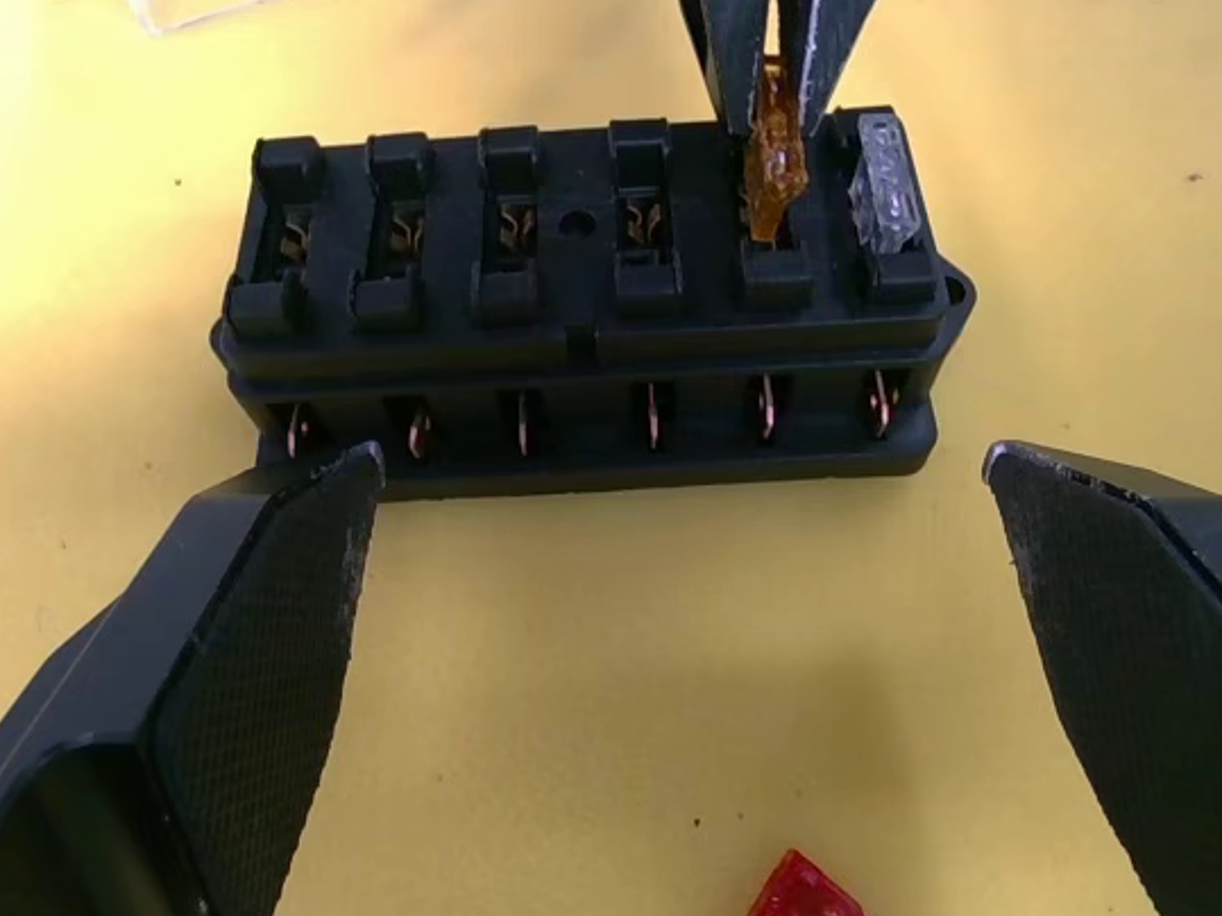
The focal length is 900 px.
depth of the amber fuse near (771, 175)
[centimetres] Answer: Approximately 11.1 centimetres.
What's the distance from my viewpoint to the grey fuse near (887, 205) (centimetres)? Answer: The grey fuse near (887, 205) sits about 11.7 centimetres away.
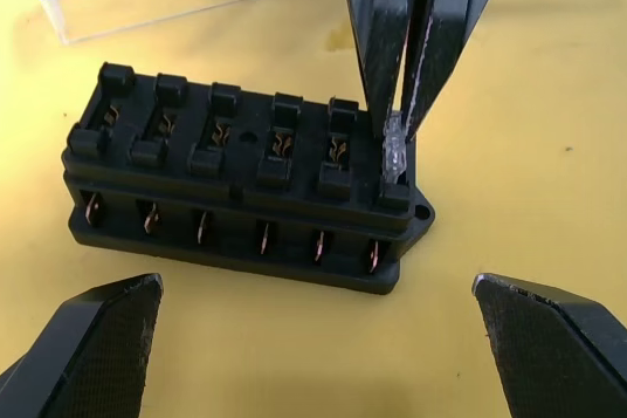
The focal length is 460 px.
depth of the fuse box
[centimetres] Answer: Approximately 11.9 centimetres.
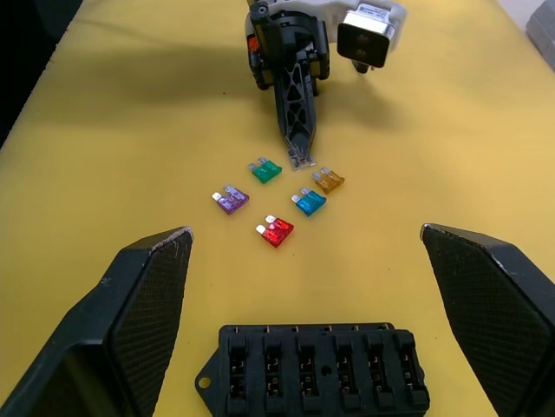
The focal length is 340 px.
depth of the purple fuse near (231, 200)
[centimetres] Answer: Approximately 22.2 centimetres.
